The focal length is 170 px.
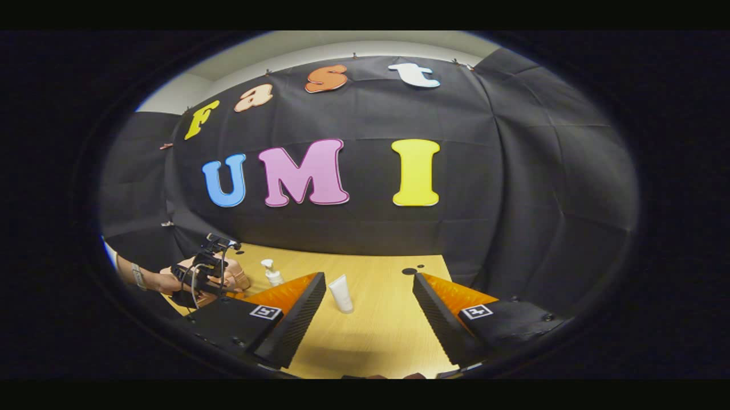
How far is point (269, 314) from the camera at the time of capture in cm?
6.4

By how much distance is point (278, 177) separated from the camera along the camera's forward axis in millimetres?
630

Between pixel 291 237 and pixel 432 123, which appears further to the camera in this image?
pixel 291 237

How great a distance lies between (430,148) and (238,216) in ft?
3.135

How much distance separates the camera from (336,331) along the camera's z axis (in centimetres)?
33.0

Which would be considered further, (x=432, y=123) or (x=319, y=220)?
(x=319, y=220)

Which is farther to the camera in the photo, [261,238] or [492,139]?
[261,238]

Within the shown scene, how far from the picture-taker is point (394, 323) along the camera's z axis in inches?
13.90

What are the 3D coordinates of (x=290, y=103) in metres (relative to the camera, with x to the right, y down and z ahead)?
(-0.317, -0.552, 0.500)

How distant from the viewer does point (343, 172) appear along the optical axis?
60.0 cm

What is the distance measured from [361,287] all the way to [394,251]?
0.239 m

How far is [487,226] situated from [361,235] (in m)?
0.552

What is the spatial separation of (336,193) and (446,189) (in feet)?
1.352

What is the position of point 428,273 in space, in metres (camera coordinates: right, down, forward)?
(0.233, 0.228, 0.577)

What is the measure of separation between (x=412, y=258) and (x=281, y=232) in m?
0.597

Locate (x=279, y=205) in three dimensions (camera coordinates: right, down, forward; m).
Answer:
(-0.373, -0.066, 0.678)

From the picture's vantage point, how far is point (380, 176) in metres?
0.593

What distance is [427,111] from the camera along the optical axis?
476 mm

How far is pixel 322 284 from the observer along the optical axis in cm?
13.6

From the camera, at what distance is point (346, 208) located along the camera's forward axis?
2.136ft

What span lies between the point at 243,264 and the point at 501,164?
4.246 feet
